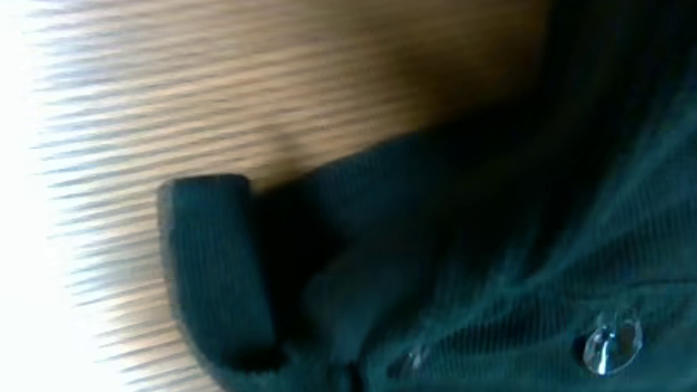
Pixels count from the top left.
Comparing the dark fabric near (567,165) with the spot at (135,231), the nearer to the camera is the spot at (135,231).
